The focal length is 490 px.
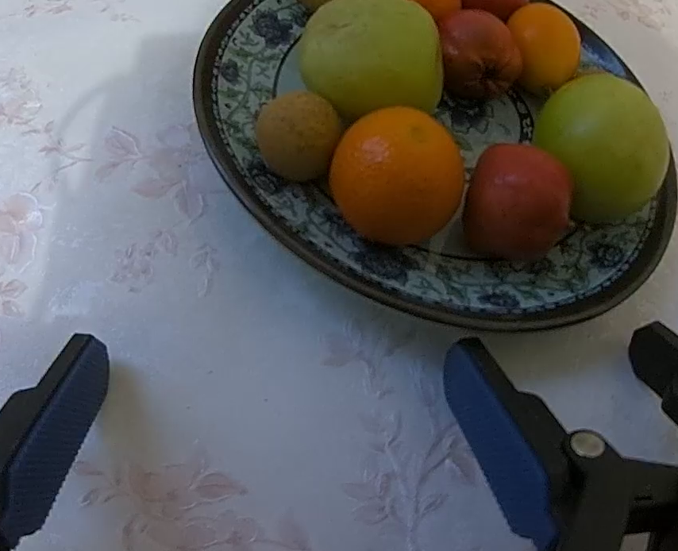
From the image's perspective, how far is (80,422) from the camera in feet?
0.297

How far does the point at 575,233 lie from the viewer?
0.463 feet

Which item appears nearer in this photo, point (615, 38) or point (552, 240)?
point (552, 240)

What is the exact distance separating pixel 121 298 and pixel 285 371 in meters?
0.048

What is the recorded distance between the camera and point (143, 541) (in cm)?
9.7

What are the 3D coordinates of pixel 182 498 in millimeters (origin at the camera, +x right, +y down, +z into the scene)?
(-35, 54, 103)

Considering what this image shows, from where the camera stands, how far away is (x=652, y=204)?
0.461 ft

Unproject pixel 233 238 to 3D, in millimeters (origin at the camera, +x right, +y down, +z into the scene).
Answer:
(-30, -10, 135)

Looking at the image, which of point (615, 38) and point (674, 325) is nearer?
point (674, 325)

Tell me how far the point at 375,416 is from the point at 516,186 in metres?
0.066

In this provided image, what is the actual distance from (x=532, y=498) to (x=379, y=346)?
0.204ft

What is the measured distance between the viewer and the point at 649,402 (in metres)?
0.125

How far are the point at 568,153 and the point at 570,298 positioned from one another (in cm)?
3.9

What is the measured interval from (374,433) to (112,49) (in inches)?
6.80

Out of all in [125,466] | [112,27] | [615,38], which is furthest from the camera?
[615,38]

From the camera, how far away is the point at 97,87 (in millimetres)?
157

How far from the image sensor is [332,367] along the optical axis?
122mm

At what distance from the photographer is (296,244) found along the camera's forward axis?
0.372 feet

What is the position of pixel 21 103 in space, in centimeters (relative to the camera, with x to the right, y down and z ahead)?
(-12.2, -6.4, 15.0)

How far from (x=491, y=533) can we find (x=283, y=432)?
5.9cm

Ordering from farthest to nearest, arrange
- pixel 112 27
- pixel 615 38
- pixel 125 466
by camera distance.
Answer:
1. pixel 615 38
2. pixel 112 27
3. pixel 125 466

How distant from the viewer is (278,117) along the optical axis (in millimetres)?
124
